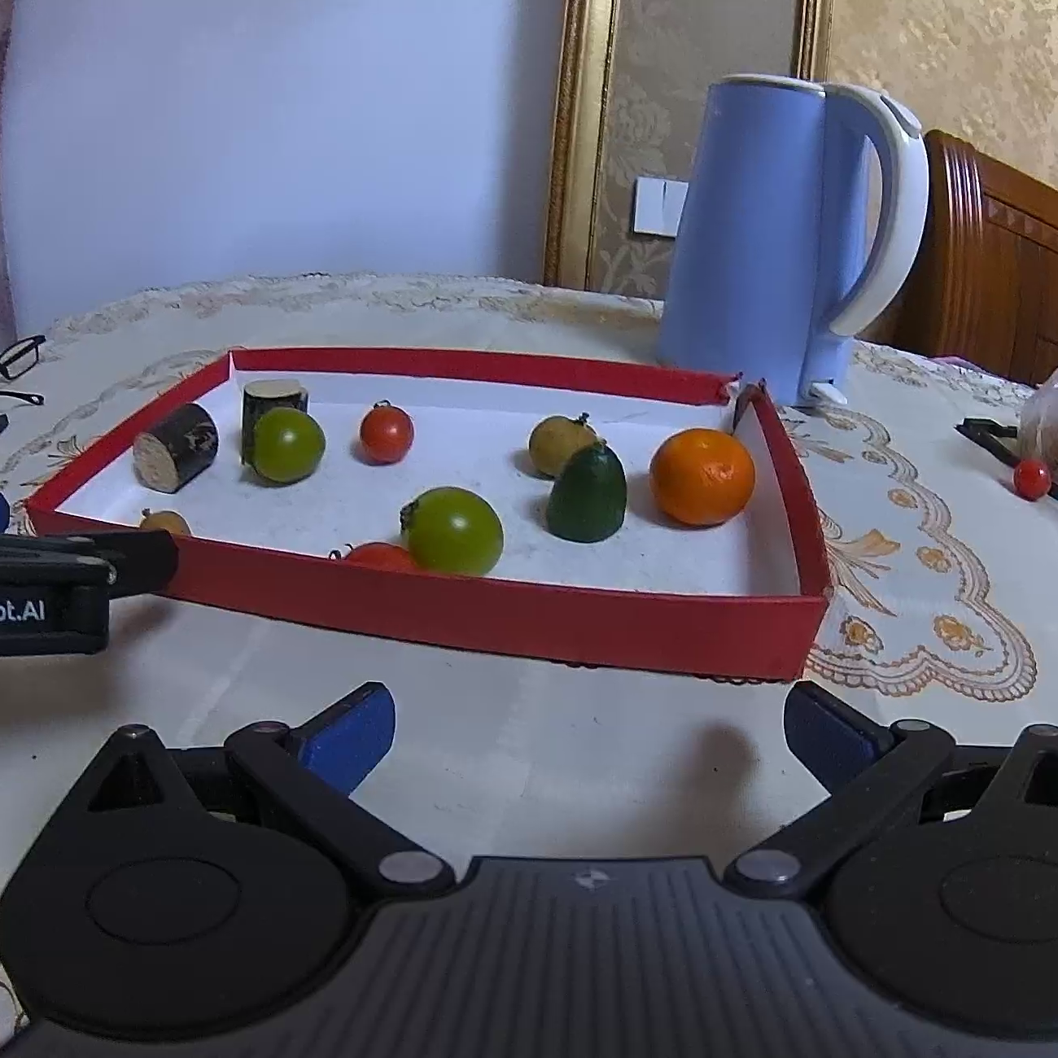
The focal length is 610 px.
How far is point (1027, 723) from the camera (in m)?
0.174
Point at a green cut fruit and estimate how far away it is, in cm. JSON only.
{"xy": [590, 494], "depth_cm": 23.2}
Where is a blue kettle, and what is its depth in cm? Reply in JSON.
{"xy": [771, 291], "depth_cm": 36.5}
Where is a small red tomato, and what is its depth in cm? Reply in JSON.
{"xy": [386, 431], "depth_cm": 27.2}
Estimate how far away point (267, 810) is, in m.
0.071
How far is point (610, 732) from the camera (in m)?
0.168
